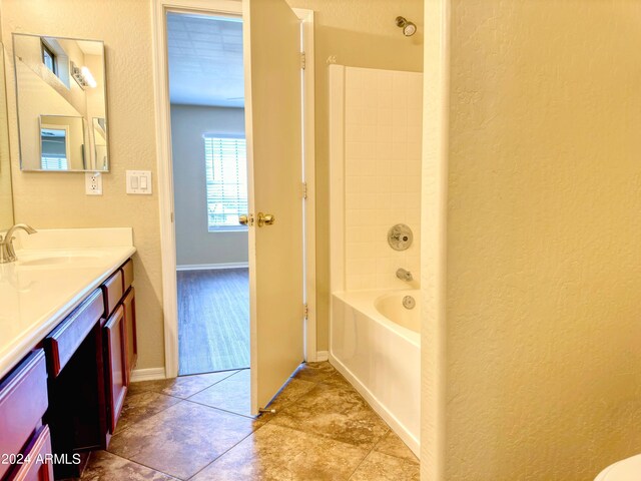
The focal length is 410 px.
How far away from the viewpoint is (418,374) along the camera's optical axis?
1.62 m

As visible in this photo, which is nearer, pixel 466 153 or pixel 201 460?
pixel 466 153

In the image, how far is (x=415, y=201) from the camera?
259cm

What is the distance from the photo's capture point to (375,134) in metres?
2.49

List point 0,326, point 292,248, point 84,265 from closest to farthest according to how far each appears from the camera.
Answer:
point 0,326 → point 84,265 → point 292,248

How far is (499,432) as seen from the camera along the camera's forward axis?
3.07 ft

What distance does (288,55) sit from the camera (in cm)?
217

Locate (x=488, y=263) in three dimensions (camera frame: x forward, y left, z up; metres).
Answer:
(0.88, -0.36, -0.05)

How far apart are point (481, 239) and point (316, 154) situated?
169 centimetres

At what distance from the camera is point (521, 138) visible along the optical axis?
88 centimetres

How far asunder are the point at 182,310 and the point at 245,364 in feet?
5.23

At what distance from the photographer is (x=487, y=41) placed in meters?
0.83

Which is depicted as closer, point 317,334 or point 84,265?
point 84,265

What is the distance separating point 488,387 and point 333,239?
1637 mm

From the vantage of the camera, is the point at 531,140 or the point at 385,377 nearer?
the point at 531,140

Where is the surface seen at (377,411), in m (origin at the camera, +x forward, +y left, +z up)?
(1.96, -0.27, -0.82)

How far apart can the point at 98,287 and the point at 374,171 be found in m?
1.65

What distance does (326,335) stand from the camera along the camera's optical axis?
2586 millimetres

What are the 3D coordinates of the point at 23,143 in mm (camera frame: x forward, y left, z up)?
(2018, 1466, 477)

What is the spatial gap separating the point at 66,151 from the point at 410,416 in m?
2.07

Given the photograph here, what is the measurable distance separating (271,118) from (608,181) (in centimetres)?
143

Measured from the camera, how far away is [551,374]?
965 mm

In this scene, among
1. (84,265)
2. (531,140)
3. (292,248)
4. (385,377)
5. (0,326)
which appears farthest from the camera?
(292,248)
